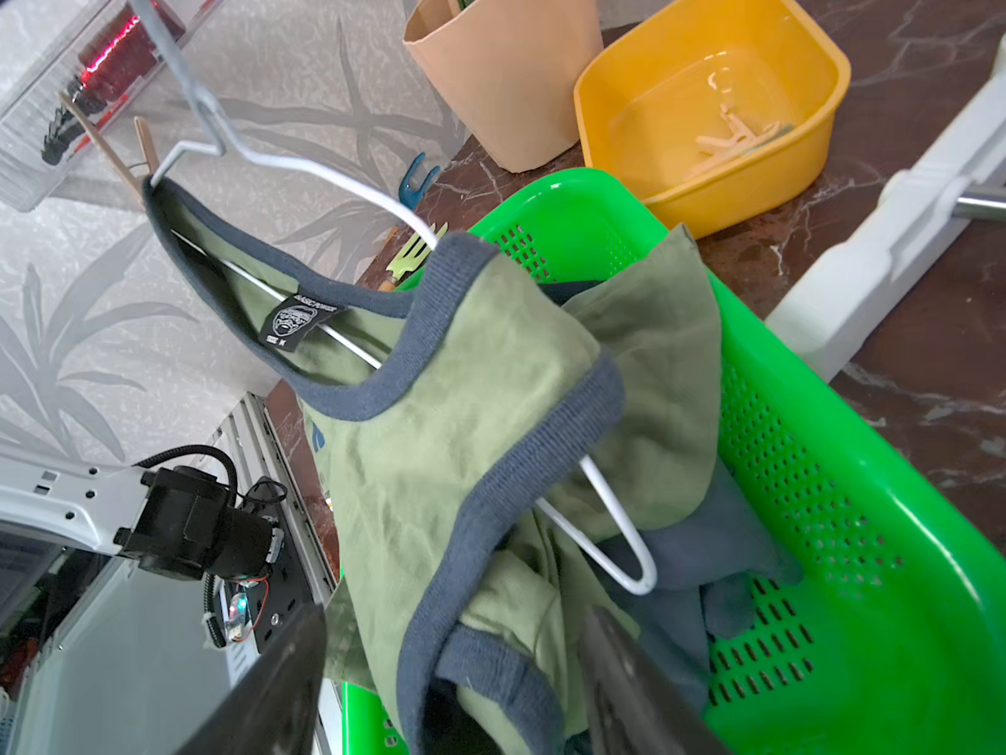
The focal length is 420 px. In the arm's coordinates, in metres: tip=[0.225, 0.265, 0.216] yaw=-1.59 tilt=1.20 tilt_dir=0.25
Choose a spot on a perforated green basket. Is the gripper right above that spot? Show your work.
Perforated green basket: at (905, 654)
Going straight down, the gripper lands at: (665, 688)
Offset right in the image ≈ 0.094 m
Offset up in the image ≈ 0.003 m
Image right, in the arm's axes = (cos(yaw), sin(yaw)) = (cos(-1.59), sin(-1.59)) = (-0.019, -1.000)
Image up, in the arm's axes = (-sin(yaw), cos(yaw)) = (1.000, -0.019)
Move = offset right * image right + offset up * image up = 0.094 * (-0.019, -1.000) + 0.003 * (1.000, -0.019) = (0.001, -0.094) m
Target = tip + move = (0.225, 0.265) + (0.001, -0.094) = (0.226, 0.171) m
Length of the move = sqrt(0.001^2 + (-0.094)^2) = 0.094 m
Lined up (within 0.02 m)? 0.094 >= 0.02, so no
